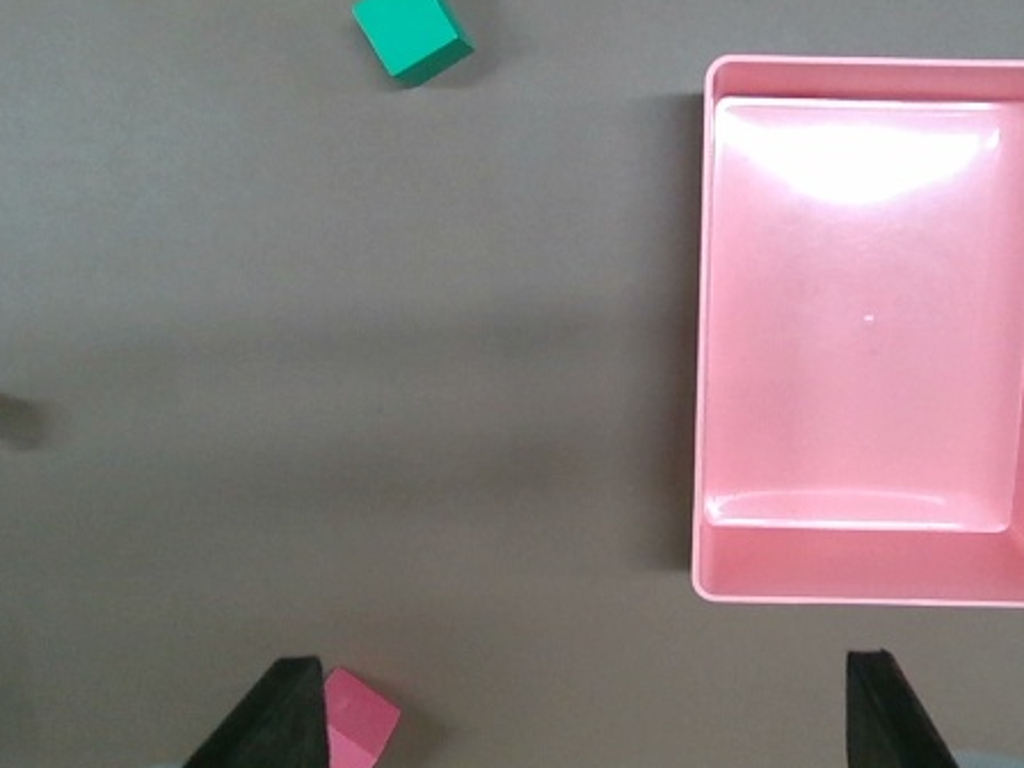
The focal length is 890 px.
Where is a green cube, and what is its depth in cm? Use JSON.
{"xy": [414, 33], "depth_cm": 53.7}
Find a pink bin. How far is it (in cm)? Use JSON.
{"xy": [917, 220], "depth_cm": 59.2}
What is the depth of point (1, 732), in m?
0.68
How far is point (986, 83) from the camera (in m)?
0.53
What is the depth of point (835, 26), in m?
0.57
